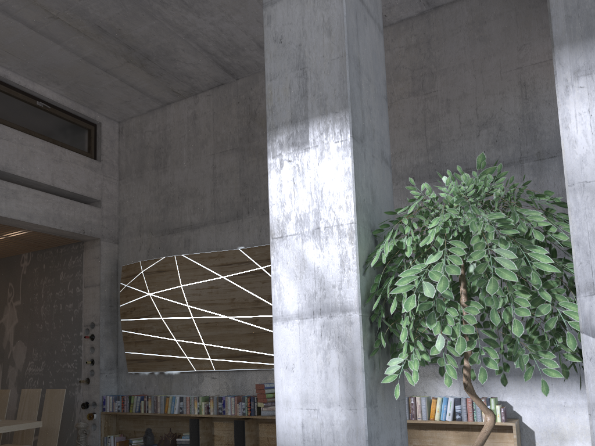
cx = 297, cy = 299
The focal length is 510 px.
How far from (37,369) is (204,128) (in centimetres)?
441

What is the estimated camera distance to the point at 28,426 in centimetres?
527

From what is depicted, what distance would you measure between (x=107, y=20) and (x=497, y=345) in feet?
18.4

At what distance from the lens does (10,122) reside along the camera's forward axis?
635 cm

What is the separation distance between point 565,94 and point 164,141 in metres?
6.47

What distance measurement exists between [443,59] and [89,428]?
6.44 meters

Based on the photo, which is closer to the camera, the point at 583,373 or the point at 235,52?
the point at 583,373

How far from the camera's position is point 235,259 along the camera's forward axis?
253 inches

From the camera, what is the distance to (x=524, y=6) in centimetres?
504

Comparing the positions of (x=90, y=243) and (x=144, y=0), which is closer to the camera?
(x=144, y=0)

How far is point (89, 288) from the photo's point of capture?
7346 mm

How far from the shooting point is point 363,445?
193 centimetres

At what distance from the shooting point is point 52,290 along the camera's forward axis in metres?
7.75

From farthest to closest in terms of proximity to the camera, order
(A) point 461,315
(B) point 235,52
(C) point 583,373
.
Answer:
(B) point 235,52, (C) point 583,373, (A) point 461,315

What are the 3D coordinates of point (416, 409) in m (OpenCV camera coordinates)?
(1.16, 1.07, 4.96)

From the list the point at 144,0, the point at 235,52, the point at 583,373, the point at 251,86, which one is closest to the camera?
the point at 583,373

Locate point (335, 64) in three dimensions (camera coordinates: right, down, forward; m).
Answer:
(0.16, -0.98, 2.12)

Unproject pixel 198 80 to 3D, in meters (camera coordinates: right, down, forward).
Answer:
(-1.31, -2.89, 6.71)

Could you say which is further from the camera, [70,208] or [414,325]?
[70,208]

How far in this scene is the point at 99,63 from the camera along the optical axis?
6.25 meters

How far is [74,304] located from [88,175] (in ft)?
6.14

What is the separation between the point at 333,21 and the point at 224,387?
4.98m

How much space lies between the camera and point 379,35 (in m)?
2.50
